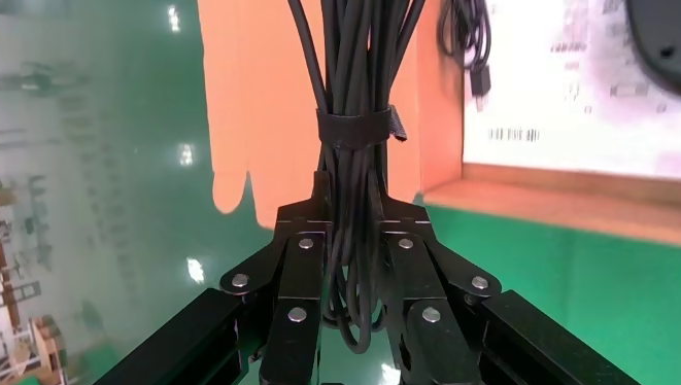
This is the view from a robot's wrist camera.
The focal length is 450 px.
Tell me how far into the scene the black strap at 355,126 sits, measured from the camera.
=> 139 millimeters.
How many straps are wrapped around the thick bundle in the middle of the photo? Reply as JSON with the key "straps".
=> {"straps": 1}
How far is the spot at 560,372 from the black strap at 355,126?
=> 84 millimeters.
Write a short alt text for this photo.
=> Black gripper holding bundled black cables
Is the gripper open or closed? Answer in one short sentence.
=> The gripper is closed around something.
